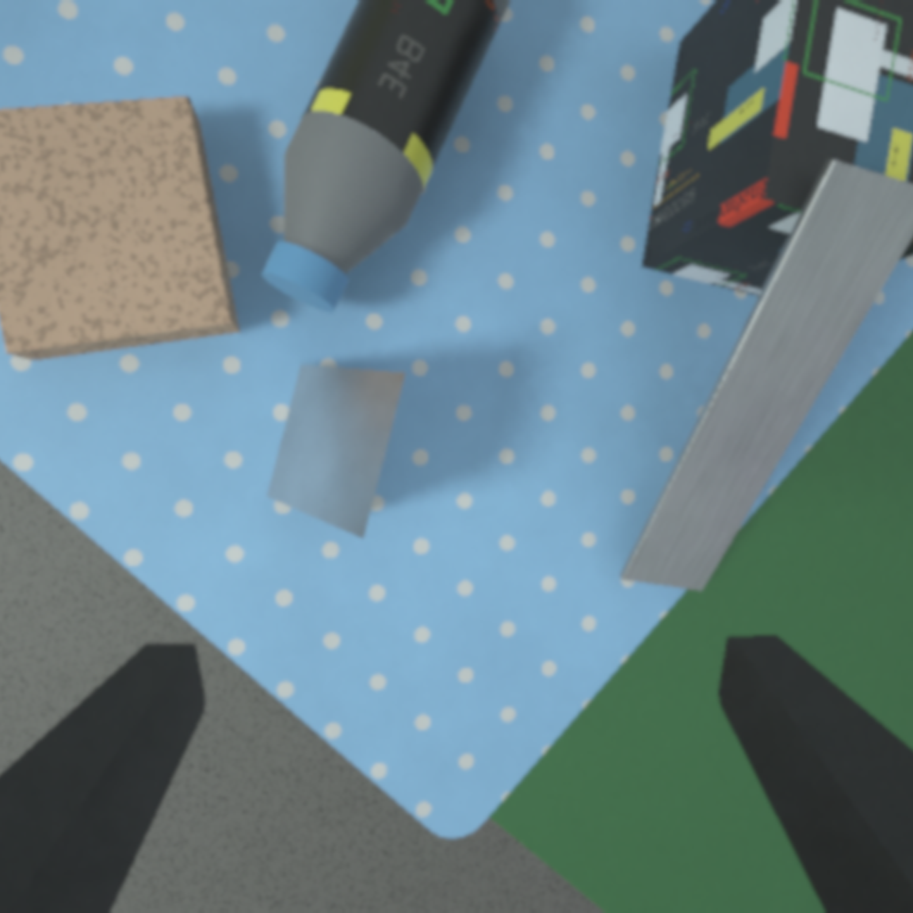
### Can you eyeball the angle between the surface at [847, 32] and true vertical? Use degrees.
Around 90 deg.

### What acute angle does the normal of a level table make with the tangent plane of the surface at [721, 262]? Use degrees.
Around 0 deg.

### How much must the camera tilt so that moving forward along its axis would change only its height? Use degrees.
Around 11 deg.

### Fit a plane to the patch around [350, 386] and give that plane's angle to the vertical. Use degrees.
Around 31 deg.

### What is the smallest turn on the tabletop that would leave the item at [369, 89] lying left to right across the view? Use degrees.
Around 65 deg.

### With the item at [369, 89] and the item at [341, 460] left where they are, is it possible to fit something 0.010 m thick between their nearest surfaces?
Yes.

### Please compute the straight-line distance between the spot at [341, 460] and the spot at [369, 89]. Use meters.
Around 0.132 m.

